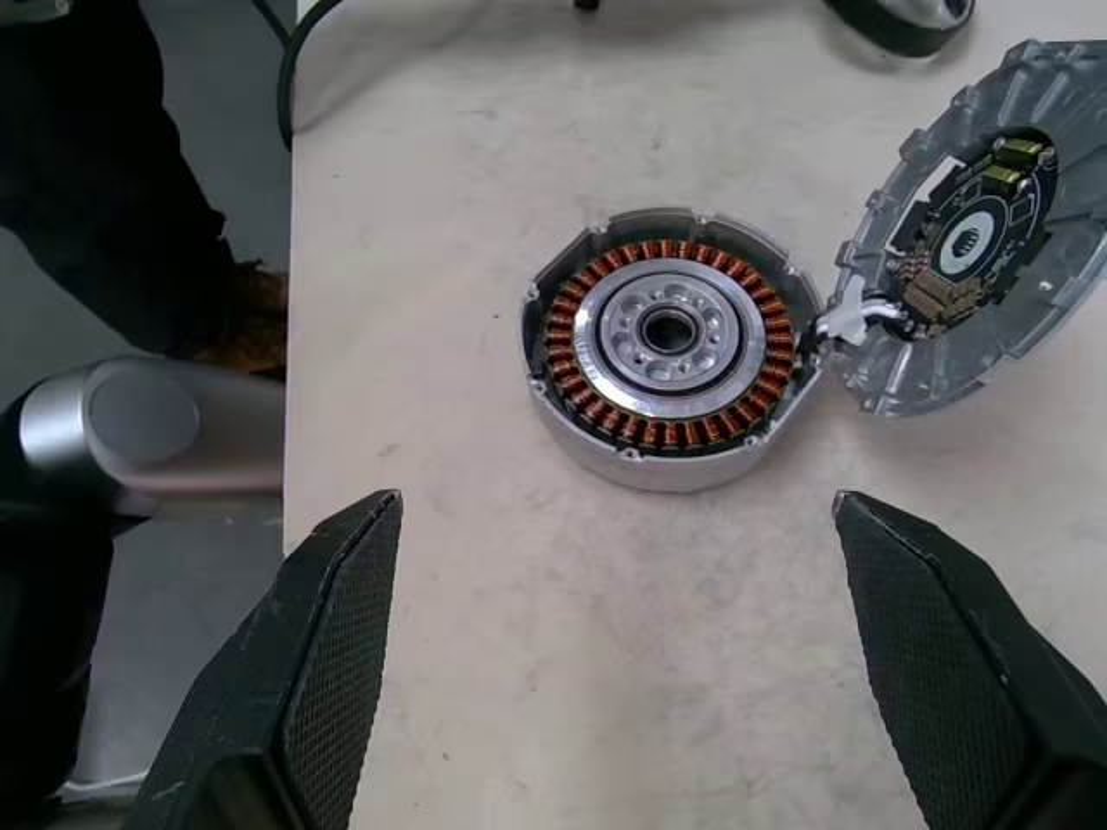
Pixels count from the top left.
Question: The lid would end up on which side, left or right, if the picture were turned through 180°?
1: left 2: right
Answer: 1: left

Question: From the camera's view, the lid is on which side of the copper-coiled motor housing: right or left?
1: right 2: left
Answer: 1: right

